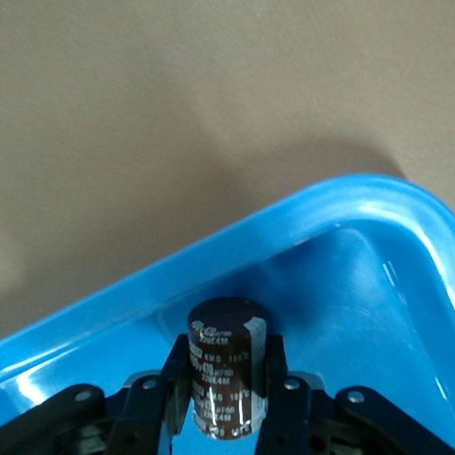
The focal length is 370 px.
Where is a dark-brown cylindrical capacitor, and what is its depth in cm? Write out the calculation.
Pixel: (227, 326)
Edge pixels: (192, 368), (263, 368)
Apparent size = 263 - 192 = 71 px
True size: about 2.6 cm
Depth = focal length * true size / apparent size = 370 * 2.6 / 71 = 13.5 cm
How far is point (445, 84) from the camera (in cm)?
12.4
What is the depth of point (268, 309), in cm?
15.3
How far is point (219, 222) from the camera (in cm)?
14.5
